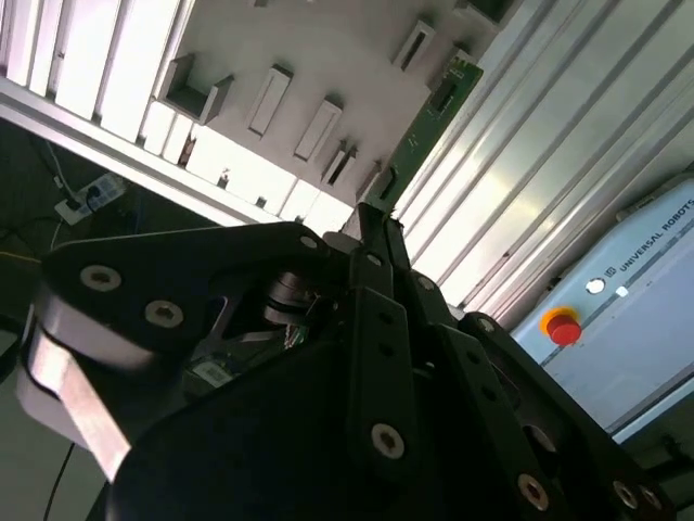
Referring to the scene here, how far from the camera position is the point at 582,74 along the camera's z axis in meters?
0.344

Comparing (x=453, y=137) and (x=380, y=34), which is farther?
(x=453, y=137)

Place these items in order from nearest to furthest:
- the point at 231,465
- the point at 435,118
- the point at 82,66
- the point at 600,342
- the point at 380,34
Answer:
the point at 231,465 < the point at 435,118 < the point at 380,34 < the point at 82,66 < the point at 600,342

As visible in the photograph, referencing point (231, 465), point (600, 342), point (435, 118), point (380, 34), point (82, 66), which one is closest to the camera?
point (231, 465)

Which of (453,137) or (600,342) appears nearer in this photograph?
(453,137)

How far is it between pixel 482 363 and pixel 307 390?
0.135ft

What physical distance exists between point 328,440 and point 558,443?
0.059 meters

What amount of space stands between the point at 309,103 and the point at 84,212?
1230 mm

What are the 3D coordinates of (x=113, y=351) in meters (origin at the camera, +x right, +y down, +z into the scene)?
(-0.036, 0.015, 0.067)

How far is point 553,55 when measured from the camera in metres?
0.337

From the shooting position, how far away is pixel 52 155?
1243 mm

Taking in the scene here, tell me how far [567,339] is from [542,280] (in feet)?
0.216

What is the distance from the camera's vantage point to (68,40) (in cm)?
34.2

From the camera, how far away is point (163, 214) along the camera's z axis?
1319 mm

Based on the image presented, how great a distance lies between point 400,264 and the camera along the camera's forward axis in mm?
137

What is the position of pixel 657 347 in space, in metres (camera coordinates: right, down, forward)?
(0.330, 0.095, 0.449)

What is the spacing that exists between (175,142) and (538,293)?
390 millimetres

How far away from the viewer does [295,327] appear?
0.113 m

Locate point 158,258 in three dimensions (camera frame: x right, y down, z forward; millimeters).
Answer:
(-36, 0, 83)

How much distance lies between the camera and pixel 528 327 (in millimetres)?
429

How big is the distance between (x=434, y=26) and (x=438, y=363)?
12.02 inches

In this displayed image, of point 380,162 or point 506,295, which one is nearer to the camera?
point 380,162

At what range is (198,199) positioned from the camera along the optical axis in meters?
0.410
